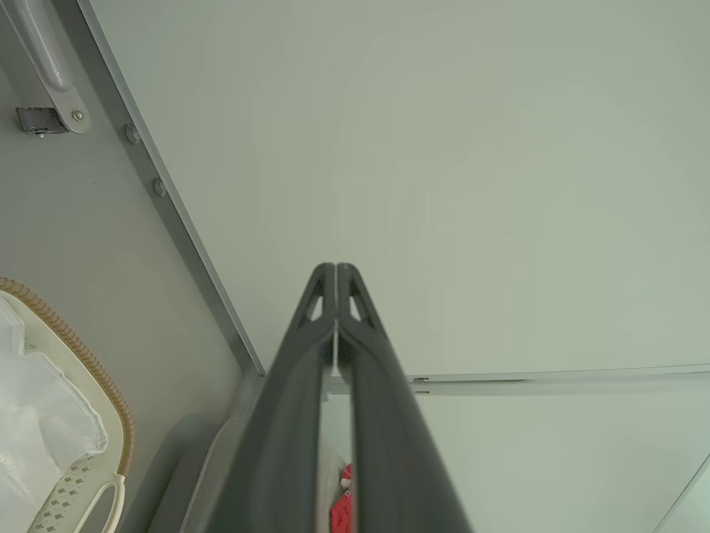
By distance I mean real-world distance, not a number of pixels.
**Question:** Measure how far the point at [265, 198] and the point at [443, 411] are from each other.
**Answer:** 0.707 m

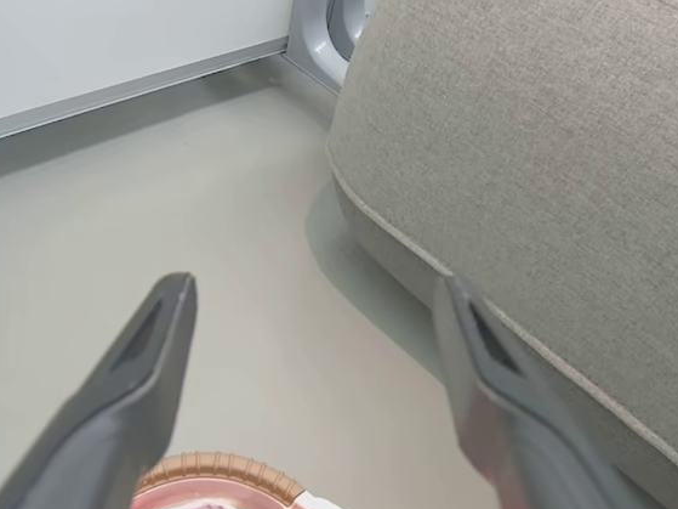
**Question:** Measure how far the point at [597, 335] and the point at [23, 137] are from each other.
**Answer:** 0.568 m

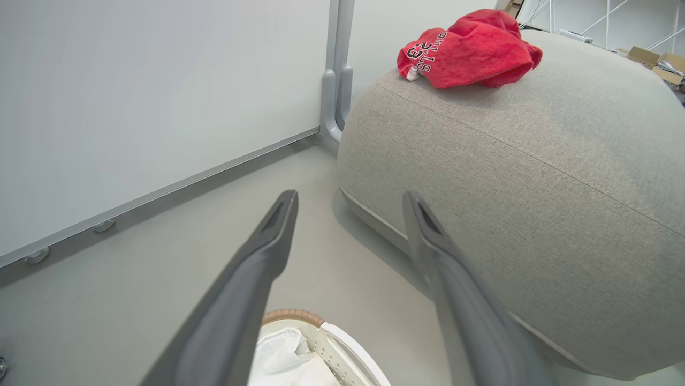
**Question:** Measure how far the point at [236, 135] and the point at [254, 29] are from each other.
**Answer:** 0.217 m

